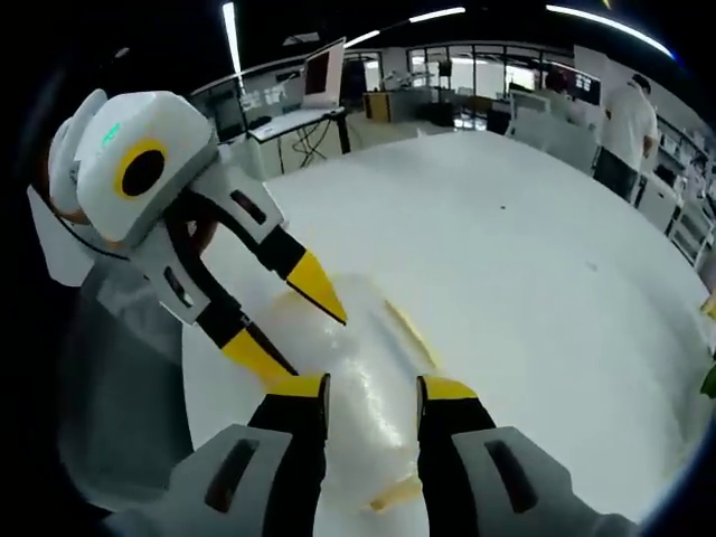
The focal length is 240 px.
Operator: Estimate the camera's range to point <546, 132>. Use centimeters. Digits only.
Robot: 78.9
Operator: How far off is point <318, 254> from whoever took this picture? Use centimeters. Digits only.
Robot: 34.9
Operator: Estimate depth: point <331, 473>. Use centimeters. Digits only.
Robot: 14.9
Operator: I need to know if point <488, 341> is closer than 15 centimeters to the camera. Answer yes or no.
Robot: no
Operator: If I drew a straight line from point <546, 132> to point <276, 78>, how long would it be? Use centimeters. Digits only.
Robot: 508.7
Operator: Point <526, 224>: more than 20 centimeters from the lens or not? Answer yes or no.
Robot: yes
